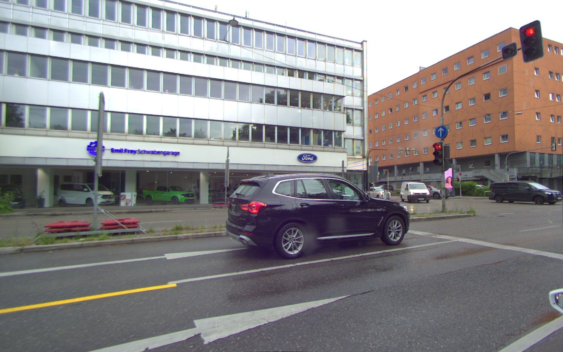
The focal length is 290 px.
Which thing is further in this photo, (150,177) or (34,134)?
(150,177)

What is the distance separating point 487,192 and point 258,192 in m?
29.7

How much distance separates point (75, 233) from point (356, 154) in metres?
31.4

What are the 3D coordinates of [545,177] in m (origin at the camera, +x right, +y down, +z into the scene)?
(48.06, -0.03, 53.02)

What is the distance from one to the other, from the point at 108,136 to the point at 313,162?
17.4m

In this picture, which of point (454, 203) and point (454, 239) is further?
point (454, 203)

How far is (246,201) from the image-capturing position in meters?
5.50

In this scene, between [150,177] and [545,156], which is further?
[545,156]

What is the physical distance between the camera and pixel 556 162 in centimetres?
5316

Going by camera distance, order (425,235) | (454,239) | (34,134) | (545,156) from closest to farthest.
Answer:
(454,239), (425,235), (34,134), (545,156)

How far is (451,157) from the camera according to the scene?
60.3m

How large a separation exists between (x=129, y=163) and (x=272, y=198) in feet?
68.1

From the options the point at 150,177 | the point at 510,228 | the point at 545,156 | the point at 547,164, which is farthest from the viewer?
the point at 545,156

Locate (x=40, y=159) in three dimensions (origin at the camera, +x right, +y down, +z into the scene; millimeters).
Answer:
(-17218, -1297, 20406)

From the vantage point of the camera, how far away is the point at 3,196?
58.0ft

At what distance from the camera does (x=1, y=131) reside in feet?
64.4

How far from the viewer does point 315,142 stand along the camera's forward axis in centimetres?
2884

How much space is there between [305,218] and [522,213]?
43.4ft

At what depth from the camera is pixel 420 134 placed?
222 ft

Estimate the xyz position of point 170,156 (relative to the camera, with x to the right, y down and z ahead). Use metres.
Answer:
(-9.19, -1.70, 23.54)

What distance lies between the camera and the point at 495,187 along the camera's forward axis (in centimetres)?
2680

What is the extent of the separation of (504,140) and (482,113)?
21.5 feet

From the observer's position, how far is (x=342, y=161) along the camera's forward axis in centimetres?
2949
